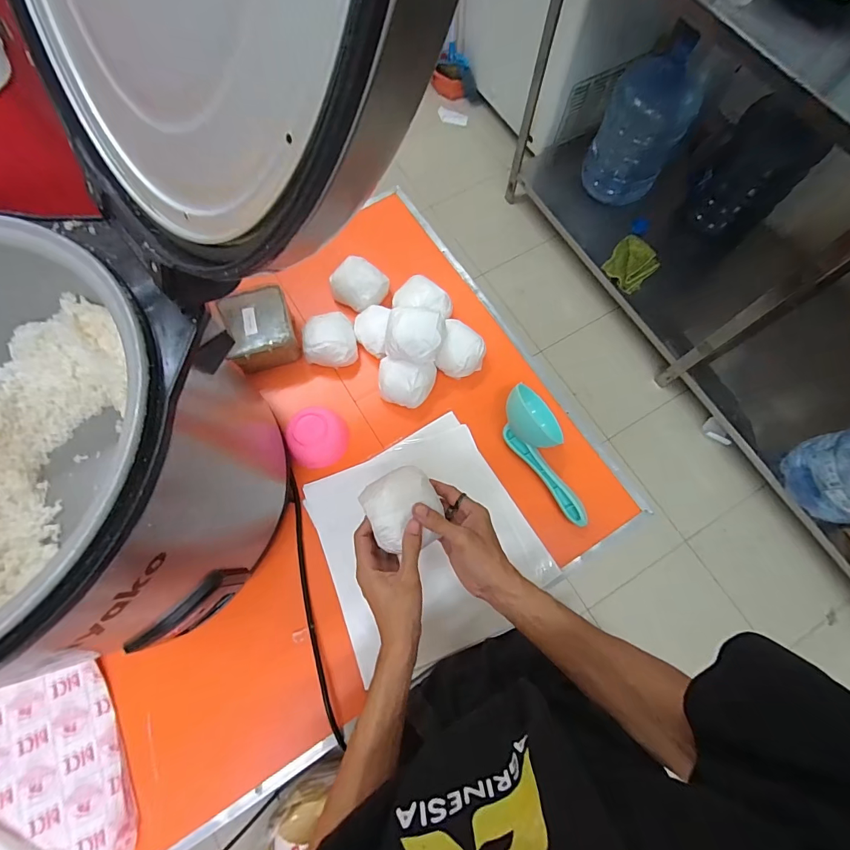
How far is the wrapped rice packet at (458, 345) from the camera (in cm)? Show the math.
Endpoints: (467, 325), (454, 378)
Physical size ≈ 8.2 cm
Size in the image = sqrt((467 - 454)^2 + (378 - 325)^2) = 55 px
Focal length ≈ 410 px
Distance = focal length * physical size / size in the image = 410 * 8.2 / 55 = 61.1 cm
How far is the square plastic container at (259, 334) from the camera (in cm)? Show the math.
Endpoints: (248, 290), (268, 369)
Physical size ≈ 12.4 cm
Size in the image = sqrt((268 - 248)^2 + (369 - 290)^2) = 81 px
Distance = focal length * physical size / size in the image = 410 * 12.4 / 81 = 62.8 cm
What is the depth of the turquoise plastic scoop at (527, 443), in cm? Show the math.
Endpoints: (519, 383), (584, 526)
Physical size ≈ 21.3 cm
Size in the image = sqrt((584 - 519)^2 + (526 - 383)^2) = 157 px
Distance = focal length * physical size / size in the image = 410 * 21.3 / 157 = 55.6 cm
